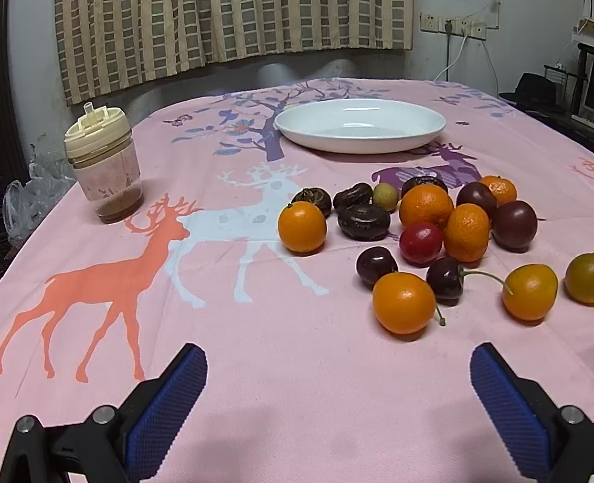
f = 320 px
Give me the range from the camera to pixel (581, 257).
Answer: 16.8 centimetres.
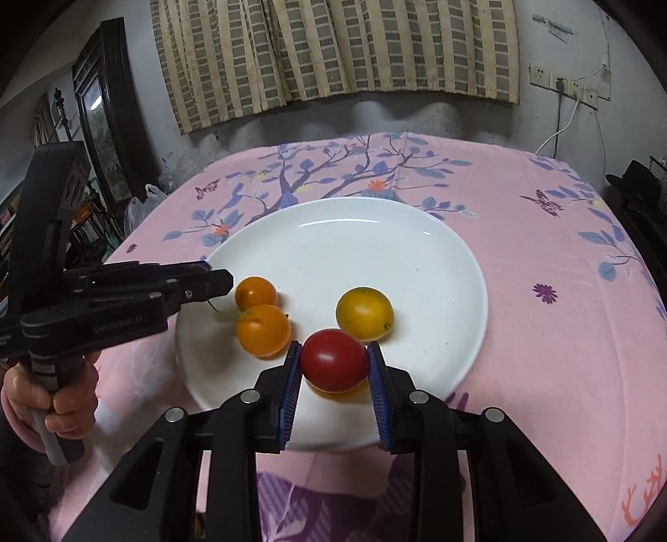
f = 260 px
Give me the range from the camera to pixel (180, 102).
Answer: 82.1 centimetres.
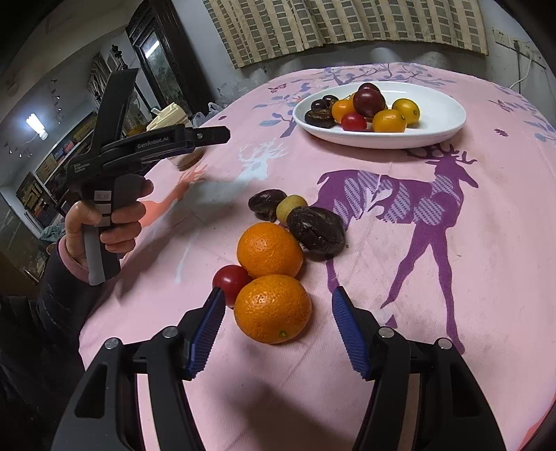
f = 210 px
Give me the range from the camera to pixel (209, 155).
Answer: 35.0 centimetres.
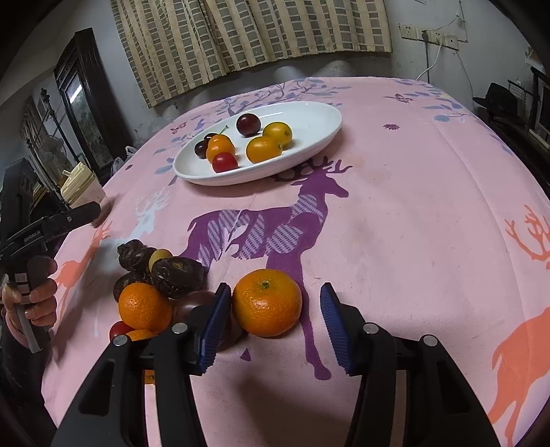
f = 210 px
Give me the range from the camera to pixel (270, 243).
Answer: 17.1 centimetres.
